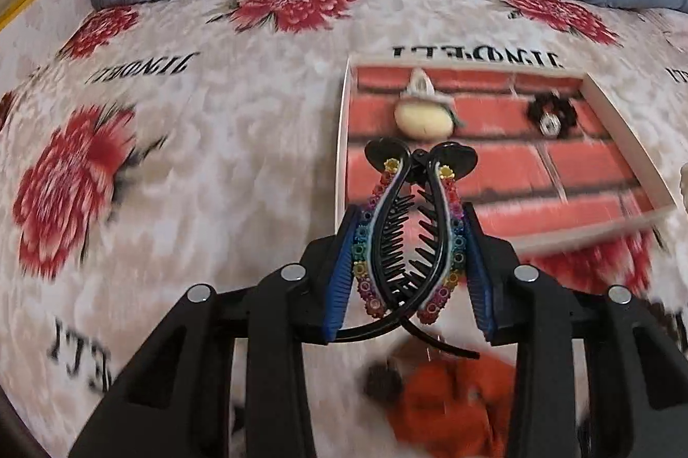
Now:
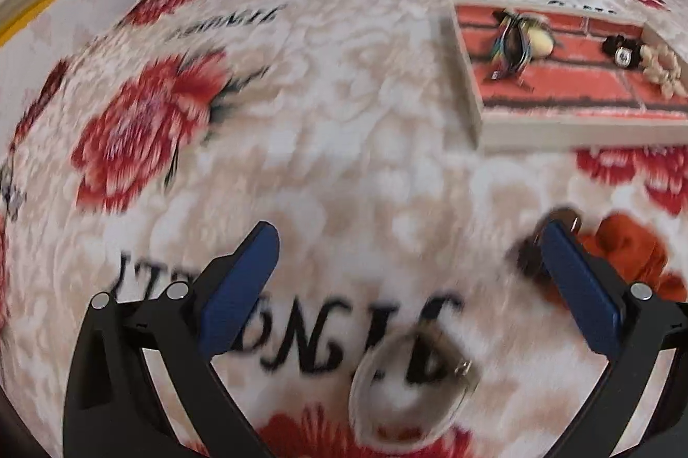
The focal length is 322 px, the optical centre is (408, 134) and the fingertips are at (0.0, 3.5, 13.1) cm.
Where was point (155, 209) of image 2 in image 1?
[75, 283]
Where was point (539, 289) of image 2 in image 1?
[385, 413]
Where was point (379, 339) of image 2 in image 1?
[238, 428]
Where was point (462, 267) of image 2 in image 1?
[310, 381]
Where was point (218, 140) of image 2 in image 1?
[117, 222]
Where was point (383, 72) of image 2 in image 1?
[264, 153]
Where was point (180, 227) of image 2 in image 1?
[93, 304]
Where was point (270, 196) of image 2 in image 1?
[156, 289]
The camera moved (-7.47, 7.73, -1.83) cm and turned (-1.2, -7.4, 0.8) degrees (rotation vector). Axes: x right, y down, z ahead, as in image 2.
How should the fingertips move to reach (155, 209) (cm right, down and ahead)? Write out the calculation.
Same point in image 1: (75, 283)
Lens distortion: too large to triangulate
Depth ≈ 20.7 cm
Right of the camera ≈ -21.7 cm
Down from the camera ≈ 6.4 cm
Offset = (right, down, depth) - fingertips = (-21.7, 6.4, 20.7) - (0.0, 3.5, 13.1) = (-21.7, 2.9, 7.6) cm
Between the fingers? no
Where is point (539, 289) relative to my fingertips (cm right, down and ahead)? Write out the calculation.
Same point in image 1: (385, 413)
Lens distortion: too large to triangulate
Depth ≈ 17.1 cm
Right of the camera ≈ 8.2 cm
Down from the camera ≈ 9.6 cm
Offset = (right, down, depth) - fingertips = (8.2, 9.6, 17.1) - (0.0, 3.5, 13.1) = (8.2, 6.1, 4.0) cm
Between the fingers? no
